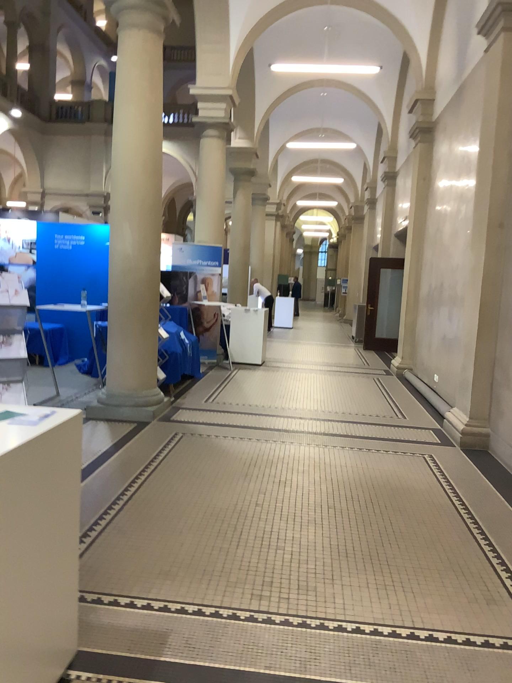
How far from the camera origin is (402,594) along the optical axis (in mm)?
2805

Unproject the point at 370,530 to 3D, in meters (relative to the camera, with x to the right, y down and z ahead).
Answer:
(0.71, 1.21, 3.50)

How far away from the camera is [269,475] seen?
441 centimetres

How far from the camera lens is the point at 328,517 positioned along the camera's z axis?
12.1 feet

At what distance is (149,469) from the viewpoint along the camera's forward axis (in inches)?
172

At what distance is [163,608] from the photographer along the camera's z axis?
2574mm

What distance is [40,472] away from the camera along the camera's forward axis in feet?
5.99

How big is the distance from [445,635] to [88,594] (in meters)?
1.62

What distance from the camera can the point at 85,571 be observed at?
282 cm

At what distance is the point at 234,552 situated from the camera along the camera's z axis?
3.15m

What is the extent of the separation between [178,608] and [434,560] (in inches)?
57.9

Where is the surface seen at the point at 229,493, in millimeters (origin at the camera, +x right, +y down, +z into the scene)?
(-180, 1123, 4008)

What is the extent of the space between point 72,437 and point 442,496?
9.81 ft

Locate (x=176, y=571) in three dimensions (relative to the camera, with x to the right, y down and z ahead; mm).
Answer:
(-403, 1210, 2908)

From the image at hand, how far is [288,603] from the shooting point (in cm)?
269
